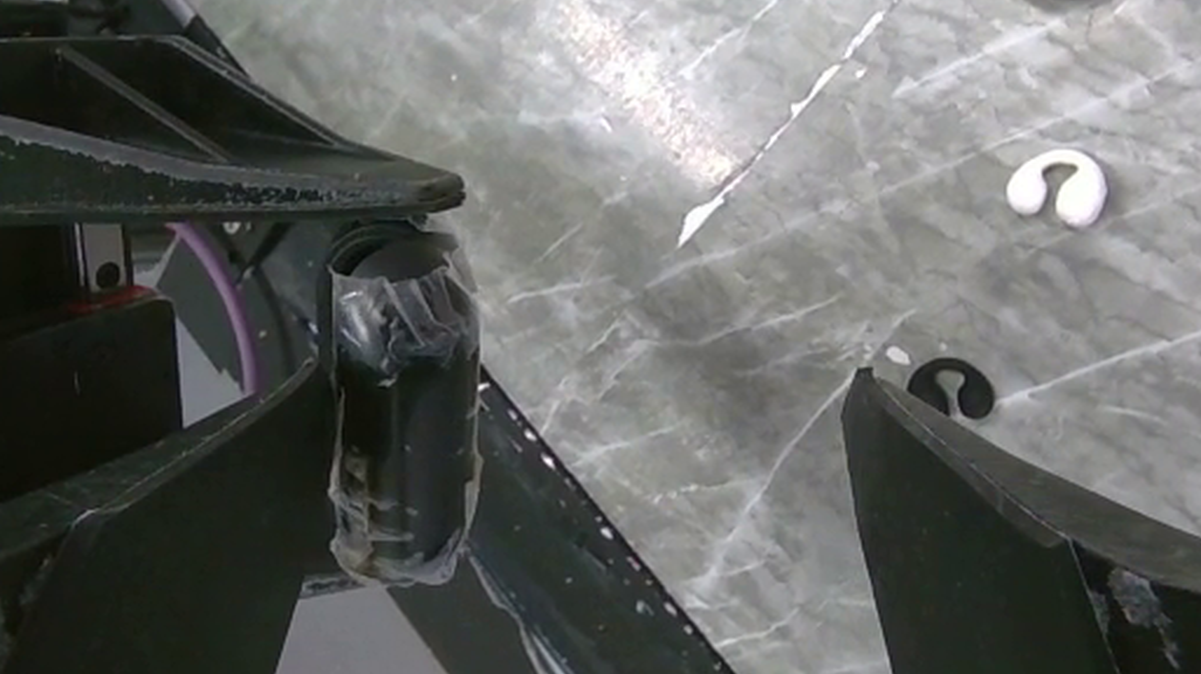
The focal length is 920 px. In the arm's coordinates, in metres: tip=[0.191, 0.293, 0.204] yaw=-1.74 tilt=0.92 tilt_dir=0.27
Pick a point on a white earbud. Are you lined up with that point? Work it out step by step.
White earbud: at (1068, 193)
Going straight down, the gripper lands at: (882, 299)
Gap right in the picture ~ 0.058 m
Gap up in the picture ~ 0.035 m
Picture right, in the arm's axes = (cos(yaw), sin(yaw)) = (cos(-1.74), sin(-1.74)) = (-0.168, -0.986)
Picture up, in the arm's axes = (-sin(yaw), cos(yaw)) = (0.986, -0.168)
Move = gap right * picture right + gap up * picture up = 0.058 * (-0.168, -0.986) + 0.035 * (0.986, -0.168) = (0.025, -0.063) m
Goal = tip + move = (0.191, 0.293) + (0.025, -0.063) = (0.216, 0.230) m
Distance to move = sqrt(0.025**2 + (-0.063)**2) = 0.068 m
Lined up (within 0.02 m)? 0.068 >= 0.02, so no
